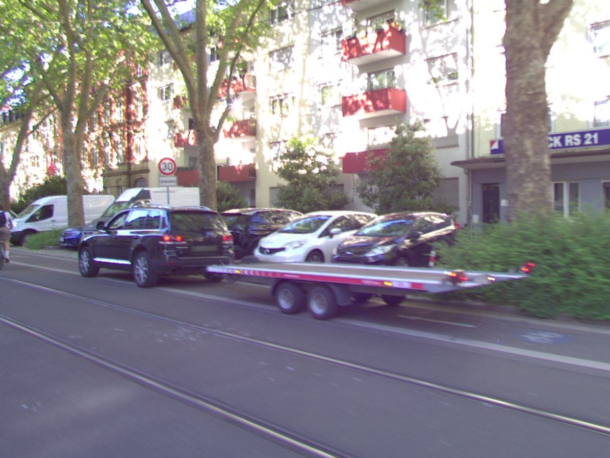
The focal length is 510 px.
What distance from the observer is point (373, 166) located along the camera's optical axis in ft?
72.7

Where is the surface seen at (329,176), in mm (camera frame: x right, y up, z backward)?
(1290, 2658, -26305)

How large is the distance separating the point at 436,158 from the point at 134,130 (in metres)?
29.5

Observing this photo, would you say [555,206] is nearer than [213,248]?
Yes

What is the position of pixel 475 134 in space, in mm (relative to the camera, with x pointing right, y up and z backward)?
(7520, 4065, -21746)

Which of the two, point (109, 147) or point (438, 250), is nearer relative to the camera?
point (438, 250)

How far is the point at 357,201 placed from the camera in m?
26.8

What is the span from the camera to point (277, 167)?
104ft

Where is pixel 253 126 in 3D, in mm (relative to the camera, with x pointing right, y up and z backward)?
(-3224, 6327, -32403)

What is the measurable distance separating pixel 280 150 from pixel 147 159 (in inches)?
623

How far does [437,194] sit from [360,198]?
3.98 meters

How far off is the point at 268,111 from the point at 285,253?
2138 centimetres

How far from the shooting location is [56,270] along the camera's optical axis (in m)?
16.4

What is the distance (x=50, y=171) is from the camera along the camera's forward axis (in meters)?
49.9

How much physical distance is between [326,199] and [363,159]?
3628mm

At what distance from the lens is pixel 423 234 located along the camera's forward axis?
12.0 m

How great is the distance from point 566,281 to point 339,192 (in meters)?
20.7

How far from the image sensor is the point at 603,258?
288 inches

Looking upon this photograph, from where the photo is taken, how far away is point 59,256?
73.9ft

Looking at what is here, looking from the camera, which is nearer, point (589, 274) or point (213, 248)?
point (589, 274)

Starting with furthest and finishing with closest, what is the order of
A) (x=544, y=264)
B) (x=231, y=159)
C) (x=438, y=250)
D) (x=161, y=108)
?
(x=161, y=108) → (x=231, y=159) → (x=438, y=250) → (x=544, y=264)

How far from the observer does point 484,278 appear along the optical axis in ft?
24.5

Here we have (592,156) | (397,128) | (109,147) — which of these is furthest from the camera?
(109,147)
